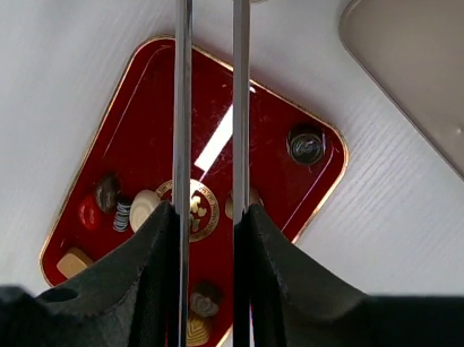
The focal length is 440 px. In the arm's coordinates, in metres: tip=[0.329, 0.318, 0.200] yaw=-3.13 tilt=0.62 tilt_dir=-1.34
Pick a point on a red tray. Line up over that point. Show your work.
Red tray: pixel (130, 148)
Spot straight below the gripper: (253, 115)
Error right in the picture ≈ -0.094 m
Error up in the picture ≈ -0.030 m
Picture right, in the arm's axes = (cos(yaw), sin(yaw)) = (cos(-3.13), sin(-3.13)) = (-1.000, -0.012)
Picture up, in the arm's axes = (-sin(yaw), cos(yaw)) = (0.012, -1.000)
Move = error right * picture right + error up * picture up = -0.094 * (-1.000, -0.012) + (-0.030) * (0.012, -1.000) = (0.094, 0.031) m
Goal = tip + move = (0.329, 0.318) + (0.094, 0.031) = (0.423, 0.349) m
Distance to move = sqrt(0.094^2 + 0.031^2) = 0.099 m
Lined up already (within 0.02 m)? 0.099 >= 0.02, so no
